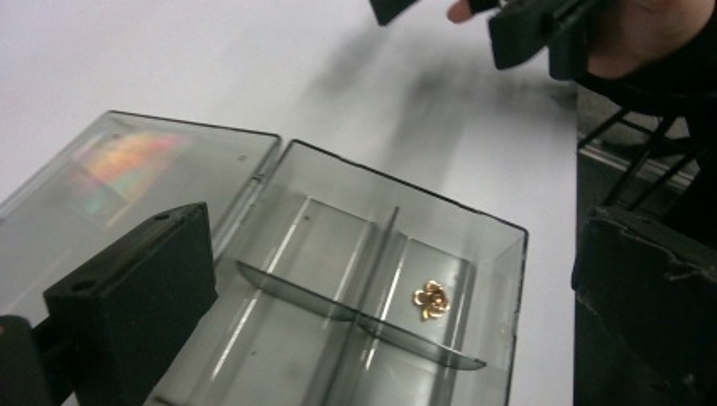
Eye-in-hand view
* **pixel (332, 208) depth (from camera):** 21 cm.
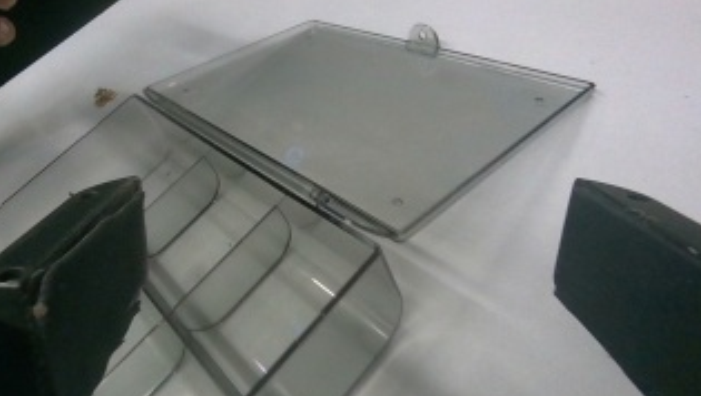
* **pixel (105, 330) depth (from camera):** 7 cm.
